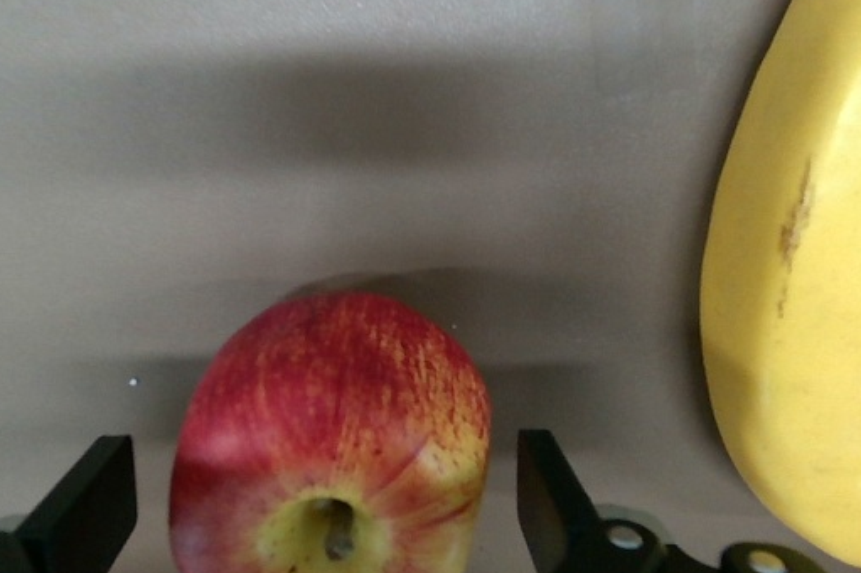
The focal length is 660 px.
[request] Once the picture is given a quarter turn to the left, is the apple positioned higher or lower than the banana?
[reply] Lower.
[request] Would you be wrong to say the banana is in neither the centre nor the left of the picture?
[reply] No.
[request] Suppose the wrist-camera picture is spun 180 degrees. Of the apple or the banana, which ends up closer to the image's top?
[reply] The apple.
